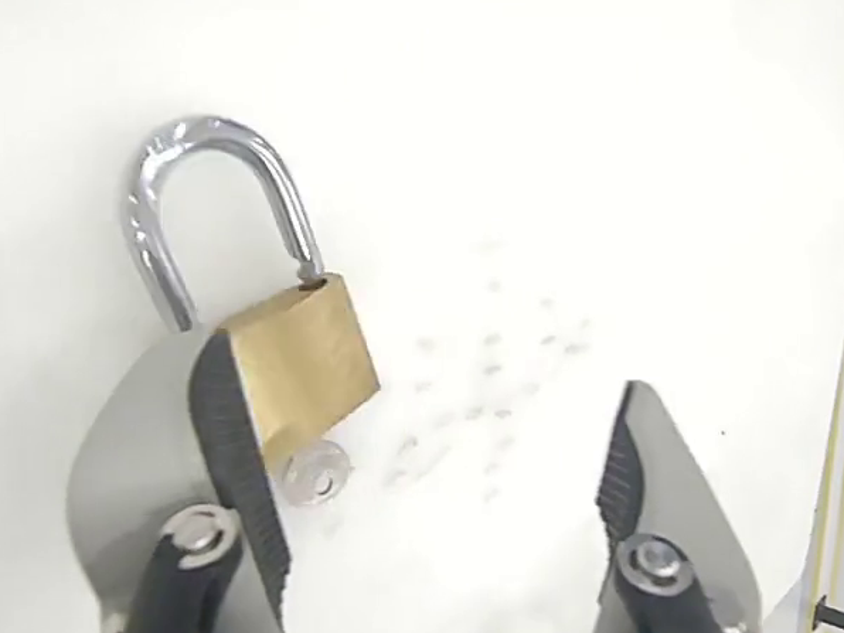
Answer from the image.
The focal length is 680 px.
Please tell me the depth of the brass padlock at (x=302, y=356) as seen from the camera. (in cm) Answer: approx. 15.9 centimetres
